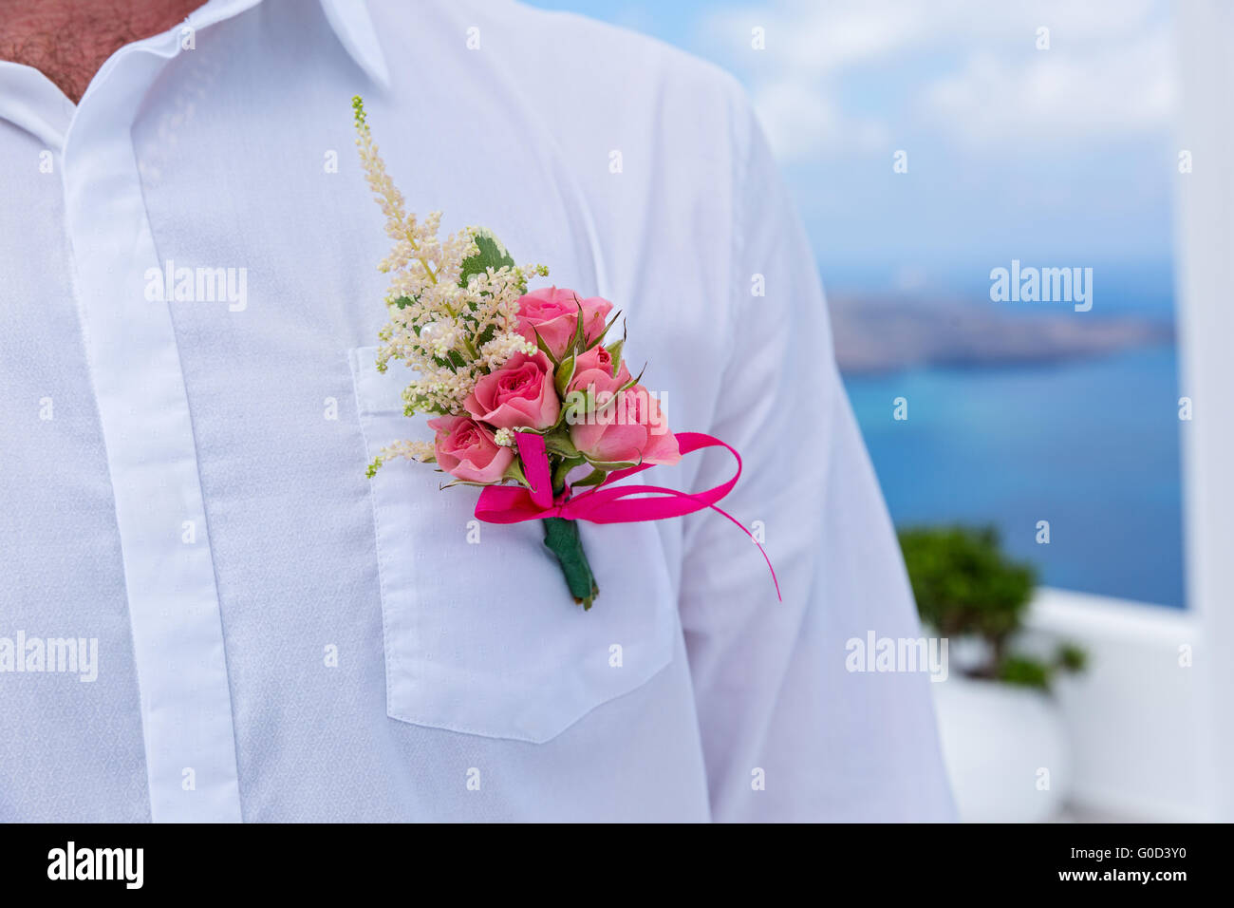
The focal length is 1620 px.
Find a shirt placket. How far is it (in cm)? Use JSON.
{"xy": [148, 450], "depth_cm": 53.2}
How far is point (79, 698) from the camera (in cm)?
52.0
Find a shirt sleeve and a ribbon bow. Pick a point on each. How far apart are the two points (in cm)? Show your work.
Shirt sleeve: pixel (813, 553), depth ≈ 66.1 cm
Ribbon bow: pixel (604, 494), depth ≈ 55.1 cm
Difference across the image ≈ 8.9 cm
Depth difference = 66.1 − 55.1 = 11.0 cm
Distance = √(difference across the image² + depth difference²) = √(8.9² + 11.0²) = 14.1 cm
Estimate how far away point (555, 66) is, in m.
0.658
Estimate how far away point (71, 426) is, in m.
0.532
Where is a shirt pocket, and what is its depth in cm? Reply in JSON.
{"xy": [497, 595], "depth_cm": 57.0}
